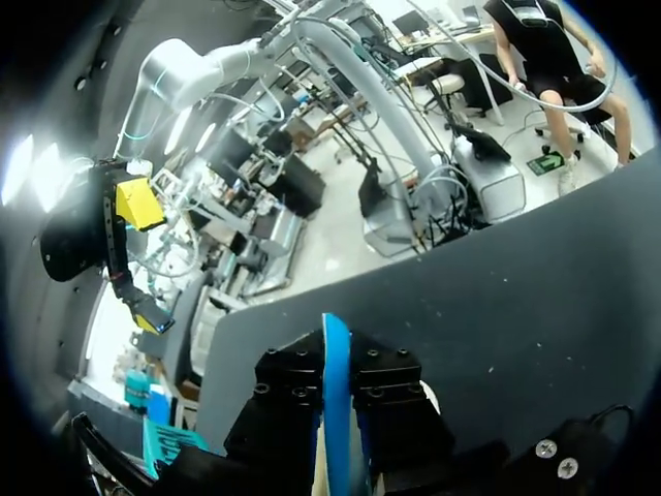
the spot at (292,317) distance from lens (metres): 0.3
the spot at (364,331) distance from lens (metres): 0.2
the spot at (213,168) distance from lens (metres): 1.9
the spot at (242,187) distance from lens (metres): 2.0
